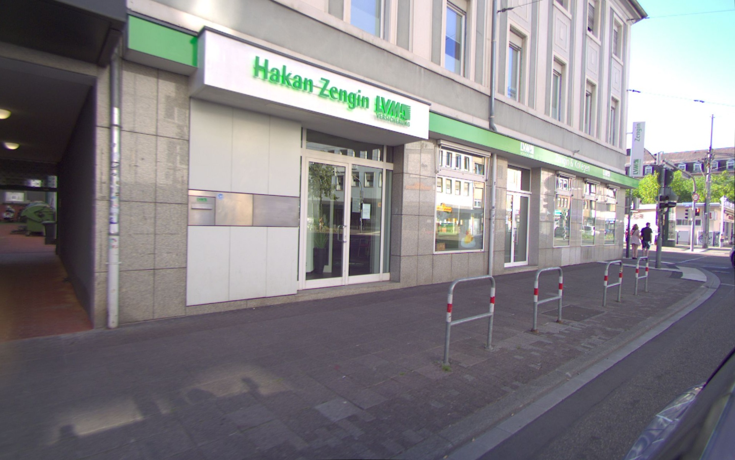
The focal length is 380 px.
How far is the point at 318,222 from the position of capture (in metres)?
9.20

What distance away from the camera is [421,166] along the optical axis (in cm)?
852

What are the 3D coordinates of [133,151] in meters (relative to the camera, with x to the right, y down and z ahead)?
(-2.97, -0.92, 4.91)

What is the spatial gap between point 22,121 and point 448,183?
9.88 m

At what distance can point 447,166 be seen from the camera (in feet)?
29.8

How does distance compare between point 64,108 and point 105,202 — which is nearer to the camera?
point 105,202

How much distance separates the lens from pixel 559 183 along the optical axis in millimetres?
14365

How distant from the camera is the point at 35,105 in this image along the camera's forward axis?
20.4 ft

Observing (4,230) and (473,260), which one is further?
(4,230)

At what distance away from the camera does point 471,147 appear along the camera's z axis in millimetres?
9523

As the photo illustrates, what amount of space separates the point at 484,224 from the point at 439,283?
2.50 meters

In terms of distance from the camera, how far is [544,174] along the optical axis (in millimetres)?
12983

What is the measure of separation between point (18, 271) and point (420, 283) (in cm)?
895

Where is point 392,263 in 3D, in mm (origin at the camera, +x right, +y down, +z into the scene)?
(667, 795, 8405)

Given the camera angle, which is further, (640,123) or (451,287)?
(640,123)

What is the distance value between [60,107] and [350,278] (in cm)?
578

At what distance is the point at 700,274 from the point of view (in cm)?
1197

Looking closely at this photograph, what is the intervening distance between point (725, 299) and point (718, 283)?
2975 millimetres

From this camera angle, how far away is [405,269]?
27.1ft

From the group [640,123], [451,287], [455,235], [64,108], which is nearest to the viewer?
[64,108]

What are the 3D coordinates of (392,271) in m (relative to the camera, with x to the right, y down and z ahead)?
(0.66, 0.97, 8.44)

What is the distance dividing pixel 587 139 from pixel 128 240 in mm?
15641

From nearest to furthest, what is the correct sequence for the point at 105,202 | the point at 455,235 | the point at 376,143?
the point at 105,202 < the point at 376,143 < the point at 455,235
